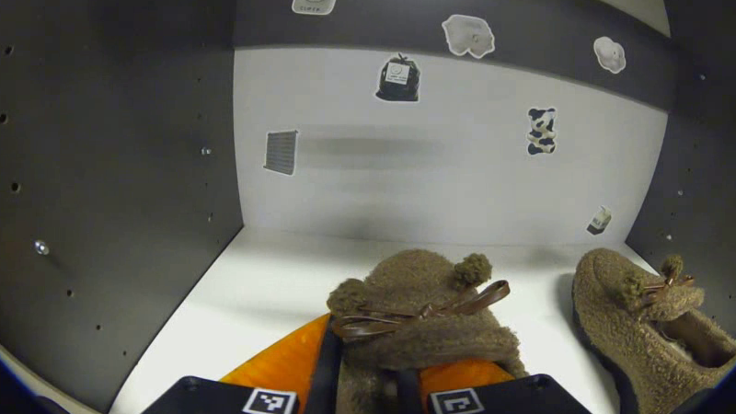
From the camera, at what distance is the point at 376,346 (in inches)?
4.26

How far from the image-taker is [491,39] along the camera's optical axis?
0.201m

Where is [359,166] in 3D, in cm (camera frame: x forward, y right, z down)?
(28.2, -0.8, -4.4)

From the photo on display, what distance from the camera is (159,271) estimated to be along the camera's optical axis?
170mm

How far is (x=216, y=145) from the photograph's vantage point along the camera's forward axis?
0.767ft

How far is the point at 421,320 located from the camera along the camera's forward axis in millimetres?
109

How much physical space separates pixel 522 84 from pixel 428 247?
0.712 feet

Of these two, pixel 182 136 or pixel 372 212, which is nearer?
pixel 182 136

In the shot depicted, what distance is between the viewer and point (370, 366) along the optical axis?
0.102 m

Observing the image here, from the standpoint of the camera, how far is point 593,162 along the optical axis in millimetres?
258

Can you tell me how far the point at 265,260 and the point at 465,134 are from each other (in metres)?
0.237

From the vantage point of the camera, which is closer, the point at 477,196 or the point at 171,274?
the point at 171,274

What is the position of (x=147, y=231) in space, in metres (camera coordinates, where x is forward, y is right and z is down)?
(0.157, -0.147, 0.023)

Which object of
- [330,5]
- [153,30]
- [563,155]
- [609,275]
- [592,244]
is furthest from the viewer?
[592,244]

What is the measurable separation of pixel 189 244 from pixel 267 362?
165mm

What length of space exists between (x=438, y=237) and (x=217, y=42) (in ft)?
1.037

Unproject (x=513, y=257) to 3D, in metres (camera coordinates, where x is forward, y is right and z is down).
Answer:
(0.307, 0.167, 0.069)

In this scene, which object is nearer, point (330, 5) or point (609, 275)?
point (609, 275)

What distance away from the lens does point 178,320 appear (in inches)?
7.10

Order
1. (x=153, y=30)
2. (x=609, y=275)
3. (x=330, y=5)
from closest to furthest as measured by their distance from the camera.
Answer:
(x=153, y=30) → (x=609, y=275) → (x=330, y=5)

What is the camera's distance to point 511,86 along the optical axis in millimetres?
225

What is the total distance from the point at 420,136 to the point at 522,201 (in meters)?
0.143

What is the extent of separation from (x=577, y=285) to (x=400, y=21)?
29.2 centimetres
